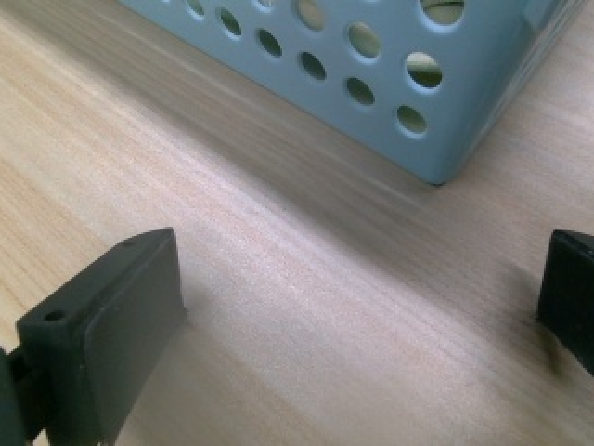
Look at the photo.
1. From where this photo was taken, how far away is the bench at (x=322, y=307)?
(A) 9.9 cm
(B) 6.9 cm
(A) 9.9 cm
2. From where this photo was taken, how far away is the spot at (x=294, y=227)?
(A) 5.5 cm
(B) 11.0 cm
(B) 11.0 cm
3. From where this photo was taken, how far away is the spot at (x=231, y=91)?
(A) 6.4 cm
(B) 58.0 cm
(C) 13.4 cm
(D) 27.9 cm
(C) 13.4 cm
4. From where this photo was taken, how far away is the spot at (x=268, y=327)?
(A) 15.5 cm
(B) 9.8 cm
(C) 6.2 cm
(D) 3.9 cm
(B) 9.8 cm
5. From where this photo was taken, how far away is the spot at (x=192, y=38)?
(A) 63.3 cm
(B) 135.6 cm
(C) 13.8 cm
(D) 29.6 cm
(C) 13.8 cm
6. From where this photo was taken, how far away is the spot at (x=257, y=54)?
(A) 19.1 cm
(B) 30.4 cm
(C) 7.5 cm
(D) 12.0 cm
(D) 12.0 cm
